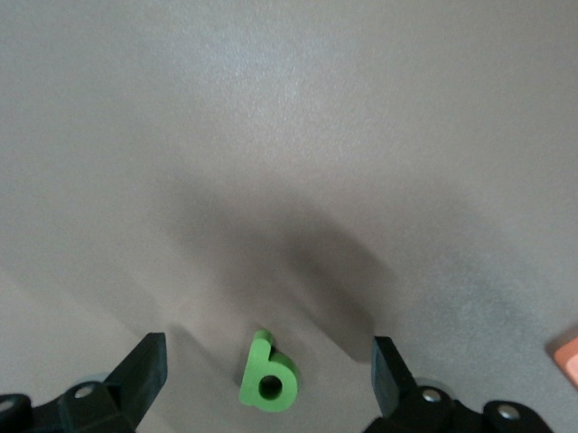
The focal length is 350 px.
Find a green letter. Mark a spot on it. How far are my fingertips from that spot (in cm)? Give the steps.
Where the fingertips would meet: pixel (269, 352), depth ≈ 16.4 cm
Green letter: pixel (269, 378), depth ≈ 15.9 cm
Forward = object depth - fingertip depth = 15.9 - 16.4 = -0.5 cm
Right of the fingertips ≈ 0.0 cm
Down from the fingertips ≈ 1.0 cm
Straight-line distance = √(forward² + right² + down²) = √((-0.5)² + 0.0² + 1.0²) = 1.1 cm
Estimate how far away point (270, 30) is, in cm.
13.9
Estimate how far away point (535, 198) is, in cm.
13.9
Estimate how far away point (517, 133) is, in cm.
13.6
